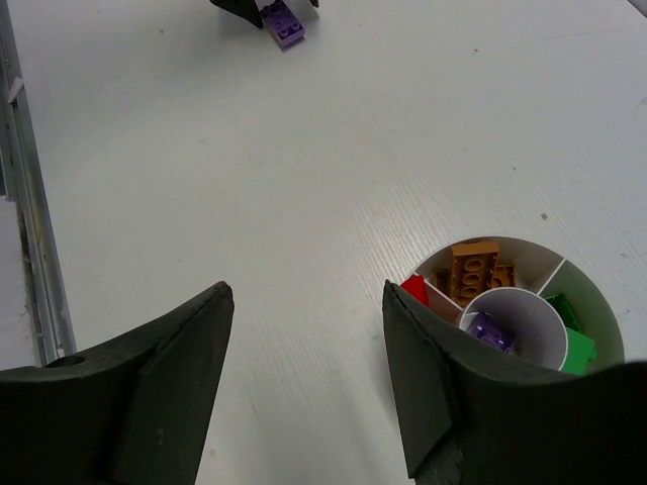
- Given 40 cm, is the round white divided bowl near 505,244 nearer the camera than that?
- Yep.
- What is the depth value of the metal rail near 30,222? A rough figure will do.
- 47 cm.
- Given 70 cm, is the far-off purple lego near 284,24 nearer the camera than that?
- Yep.
